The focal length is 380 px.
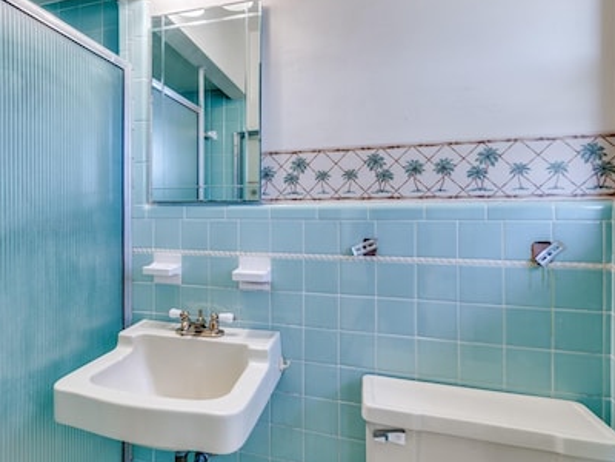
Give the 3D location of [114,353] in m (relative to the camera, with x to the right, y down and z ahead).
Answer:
(-0.63, 0.40, 1.14)

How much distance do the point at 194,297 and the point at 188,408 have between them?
0.51m

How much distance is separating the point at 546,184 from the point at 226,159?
3.15 feet

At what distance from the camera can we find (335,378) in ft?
4.08

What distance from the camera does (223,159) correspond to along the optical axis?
130 centimetres

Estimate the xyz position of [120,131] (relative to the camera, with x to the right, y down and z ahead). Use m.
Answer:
(-0.71, -0.37, 1.29)

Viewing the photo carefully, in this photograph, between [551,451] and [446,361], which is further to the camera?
[446,361]

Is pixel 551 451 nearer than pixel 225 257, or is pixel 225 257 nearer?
pixel 551 451

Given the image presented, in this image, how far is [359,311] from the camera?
1.23m

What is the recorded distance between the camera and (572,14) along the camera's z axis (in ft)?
3.80

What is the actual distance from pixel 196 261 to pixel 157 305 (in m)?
0.23

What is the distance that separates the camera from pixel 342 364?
1239 millimetres

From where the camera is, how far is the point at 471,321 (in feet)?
3.90

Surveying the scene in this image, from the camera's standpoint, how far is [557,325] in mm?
1176

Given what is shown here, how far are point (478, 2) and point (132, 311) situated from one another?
4.99 ft

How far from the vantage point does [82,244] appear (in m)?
1.11

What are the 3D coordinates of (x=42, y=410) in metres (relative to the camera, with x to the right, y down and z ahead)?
(-0.75, 0.50, 0.96)

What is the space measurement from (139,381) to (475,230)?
114 centimetres

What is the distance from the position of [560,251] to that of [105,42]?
1644 millimetres

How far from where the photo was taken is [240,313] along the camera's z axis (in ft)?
4.21

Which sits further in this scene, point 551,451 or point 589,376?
point 589,376
